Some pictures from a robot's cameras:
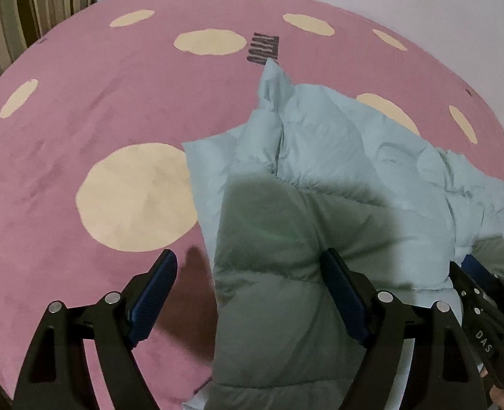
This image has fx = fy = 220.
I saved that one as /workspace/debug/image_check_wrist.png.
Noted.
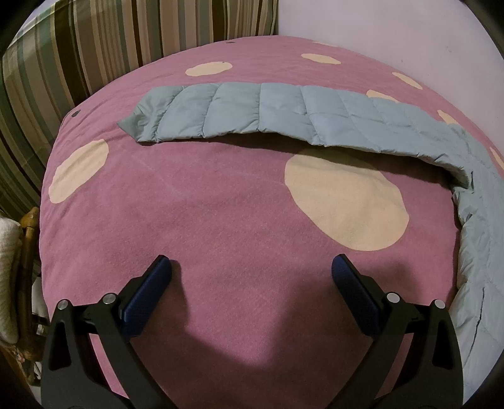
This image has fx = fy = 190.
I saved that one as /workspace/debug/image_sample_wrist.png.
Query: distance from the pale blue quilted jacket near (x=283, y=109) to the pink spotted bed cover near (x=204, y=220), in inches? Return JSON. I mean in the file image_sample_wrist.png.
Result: {"estimate_in": 5.3}
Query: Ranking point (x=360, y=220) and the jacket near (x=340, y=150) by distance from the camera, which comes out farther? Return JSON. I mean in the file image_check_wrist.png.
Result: {"estimate": "jacket near (x=340, y=150)"}
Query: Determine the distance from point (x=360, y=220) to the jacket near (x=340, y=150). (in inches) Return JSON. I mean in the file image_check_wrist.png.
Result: {"estimate_in": 2.0}
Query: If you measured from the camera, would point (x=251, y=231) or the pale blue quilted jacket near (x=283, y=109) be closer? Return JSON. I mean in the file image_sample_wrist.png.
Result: {"estimate": "point (x=251, y=231)"}
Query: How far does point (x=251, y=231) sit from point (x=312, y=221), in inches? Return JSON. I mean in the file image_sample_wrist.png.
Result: {"estimate_in": 1.6}
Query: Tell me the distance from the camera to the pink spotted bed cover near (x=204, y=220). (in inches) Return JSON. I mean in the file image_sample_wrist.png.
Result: {"estimate_in": 4.9}
